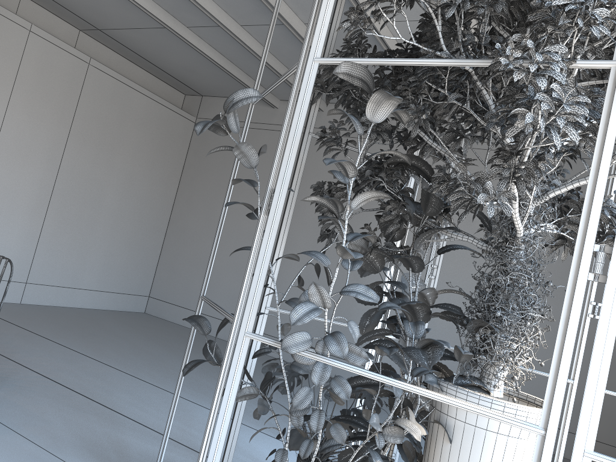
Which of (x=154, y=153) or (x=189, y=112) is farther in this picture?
(x=189, y=112)

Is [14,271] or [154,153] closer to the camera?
[14,271]

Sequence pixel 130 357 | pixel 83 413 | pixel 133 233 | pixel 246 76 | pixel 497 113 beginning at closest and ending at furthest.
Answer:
pixel 497 113 < pixel 83 413 < pixel 130 357 < pixel 246 76 < pixel 133 233

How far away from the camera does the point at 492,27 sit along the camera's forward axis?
275 centimetres

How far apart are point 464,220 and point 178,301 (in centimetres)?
528

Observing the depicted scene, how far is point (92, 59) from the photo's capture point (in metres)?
8.23

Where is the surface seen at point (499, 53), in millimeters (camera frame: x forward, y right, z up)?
(1697, 609, 564)

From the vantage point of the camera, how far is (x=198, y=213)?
9.93 meters

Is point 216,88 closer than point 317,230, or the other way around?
point 317,230

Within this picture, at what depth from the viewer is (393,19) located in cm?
214

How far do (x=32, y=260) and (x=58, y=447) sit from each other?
5.34 meters

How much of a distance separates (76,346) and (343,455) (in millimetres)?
4346

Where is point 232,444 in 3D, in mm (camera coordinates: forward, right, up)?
(3135, -444, -1257)

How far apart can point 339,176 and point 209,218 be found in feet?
26.7

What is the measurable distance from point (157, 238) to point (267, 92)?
309 inches

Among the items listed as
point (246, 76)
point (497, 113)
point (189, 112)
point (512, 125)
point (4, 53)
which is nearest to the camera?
point (512, 125)

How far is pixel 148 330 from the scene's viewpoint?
828cm

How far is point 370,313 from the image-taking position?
9.68 feet

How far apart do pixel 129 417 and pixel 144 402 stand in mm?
484

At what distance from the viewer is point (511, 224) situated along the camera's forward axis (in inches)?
101

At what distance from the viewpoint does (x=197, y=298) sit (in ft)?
31.4

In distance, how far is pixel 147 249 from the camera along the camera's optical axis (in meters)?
9.88

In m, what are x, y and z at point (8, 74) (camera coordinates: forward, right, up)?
(7.18, -4.04, 2.11)
